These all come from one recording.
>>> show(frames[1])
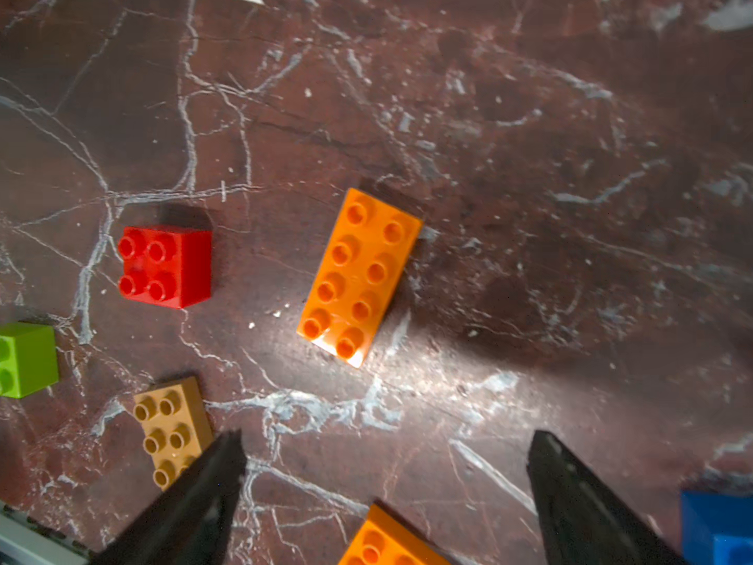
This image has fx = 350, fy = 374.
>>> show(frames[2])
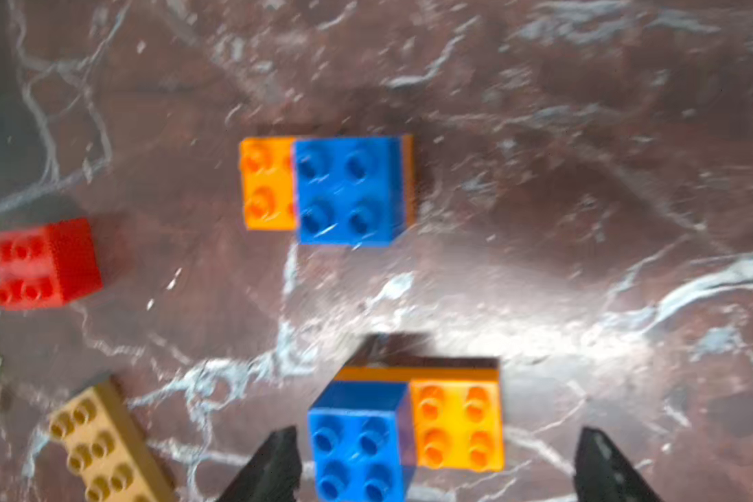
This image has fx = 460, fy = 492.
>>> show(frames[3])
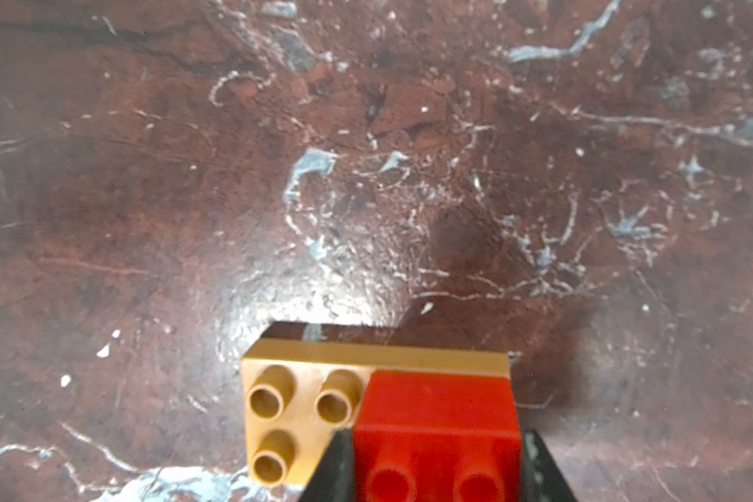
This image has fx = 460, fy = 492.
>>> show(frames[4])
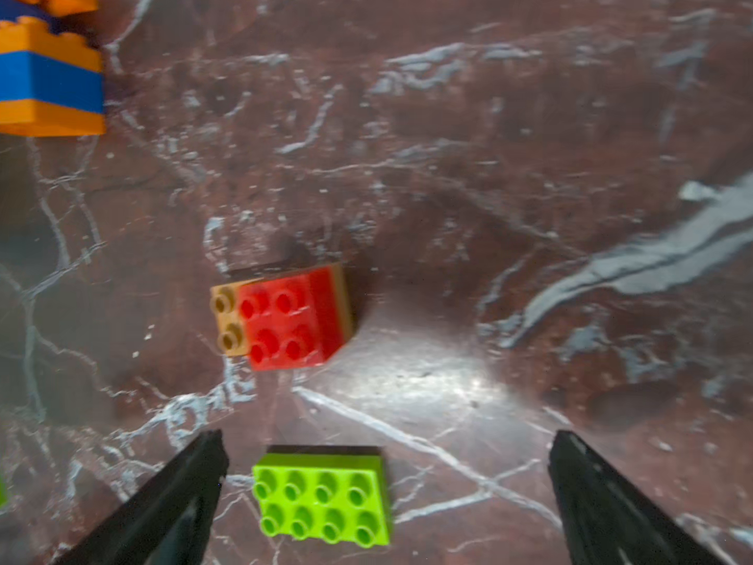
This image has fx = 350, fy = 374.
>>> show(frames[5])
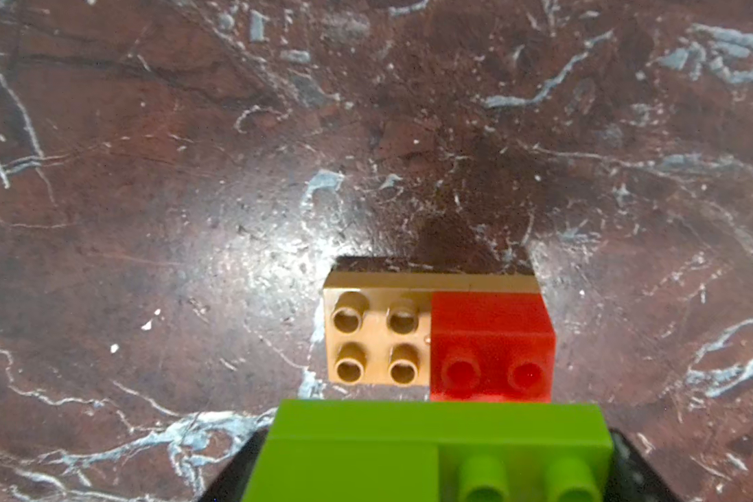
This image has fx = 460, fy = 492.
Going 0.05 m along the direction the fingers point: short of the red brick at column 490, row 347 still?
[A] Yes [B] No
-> [B]
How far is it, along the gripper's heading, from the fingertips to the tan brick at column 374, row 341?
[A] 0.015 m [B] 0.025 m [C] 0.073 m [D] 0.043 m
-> [D]
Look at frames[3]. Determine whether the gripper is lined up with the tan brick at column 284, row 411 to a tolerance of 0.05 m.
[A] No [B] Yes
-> [B]
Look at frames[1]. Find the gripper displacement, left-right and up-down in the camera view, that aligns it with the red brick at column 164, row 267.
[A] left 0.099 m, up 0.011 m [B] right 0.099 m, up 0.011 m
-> [A]
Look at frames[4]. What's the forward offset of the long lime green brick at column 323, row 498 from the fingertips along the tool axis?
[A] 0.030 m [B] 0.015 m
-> [A]
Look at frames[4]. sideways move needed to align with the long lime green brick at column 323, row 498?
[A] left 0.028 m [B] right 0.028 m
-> [A]
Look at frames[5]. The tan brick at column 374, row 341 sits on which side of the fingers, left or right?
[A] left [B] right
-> [A]
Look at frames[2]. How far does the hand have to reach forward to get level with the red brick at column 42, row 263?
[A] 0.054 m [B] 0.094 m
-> [B]
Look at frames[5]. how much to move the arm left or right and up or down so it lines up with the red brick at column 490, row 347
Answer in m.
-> Right 0.014 m, up 0.002 m.
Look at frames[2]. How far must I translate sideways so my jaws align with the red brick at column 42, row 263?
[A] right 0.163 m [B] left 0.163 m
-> [B]
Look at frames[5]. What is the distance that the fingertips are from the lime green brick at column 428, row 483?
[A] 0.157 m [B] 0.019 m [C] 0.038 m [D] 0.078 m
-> [B]
